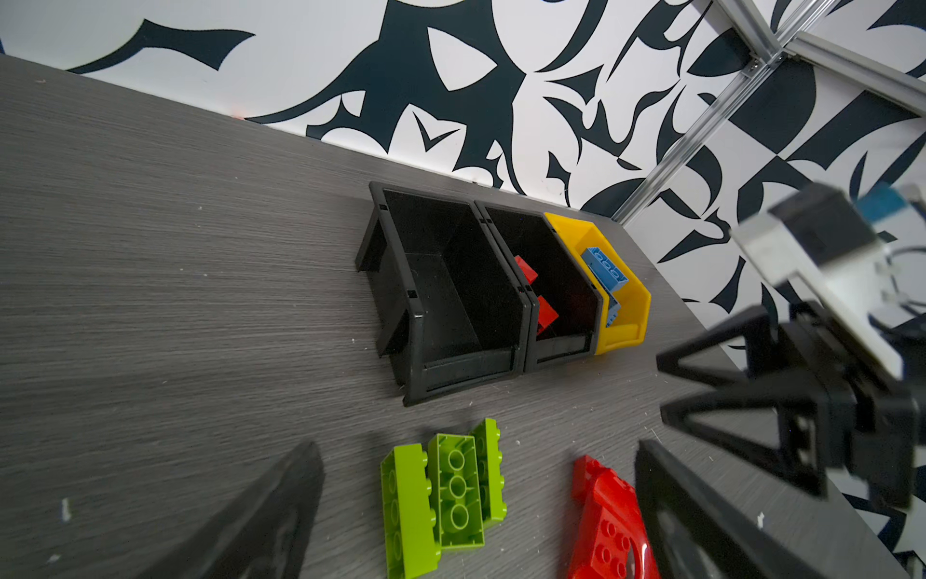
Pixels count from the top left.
The outer black bin seen at [448, 292] lies roughly 279mm from the fingertips.
To bring the tool in line with the lime green plastic brick seen at [455, 503], nudge it left.
In this image, the depth of the lime green plastic brick seen at [455, 503] is roughly 216mm.
With the gripper as reference, the lime green lego seen at [486, 433] sits to the right.
Ignoring sideways offset, the lime green lego seen at [486, 433] is ahead of the fingertips along the gripper's axis by 109mm.
